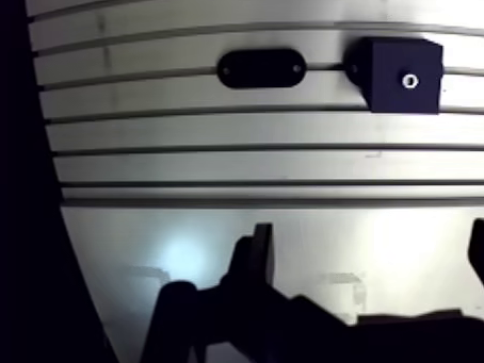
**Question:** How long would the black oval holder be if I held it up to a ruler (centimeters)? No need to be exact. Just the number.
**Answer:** 11

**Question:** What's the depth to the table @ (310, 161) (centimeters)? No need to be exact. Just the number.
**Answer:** 52

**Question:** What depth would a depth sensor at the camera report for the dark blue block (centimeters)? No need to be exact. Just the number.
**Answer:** 40

